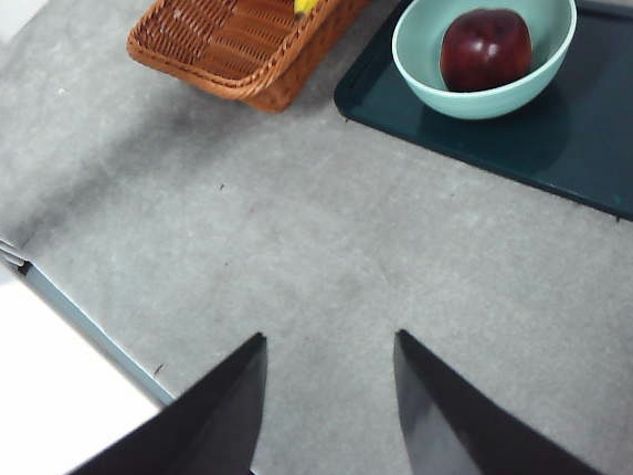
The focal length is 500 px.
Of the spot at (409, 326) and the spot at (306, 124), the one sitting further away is the spot at (306, 124).
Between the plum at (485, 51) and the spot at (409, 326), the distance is 18.7 cm.
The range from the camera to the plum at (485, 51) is 32.5 cm.
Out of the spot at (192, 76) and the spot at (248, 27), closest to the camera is the spot at (192, 76).
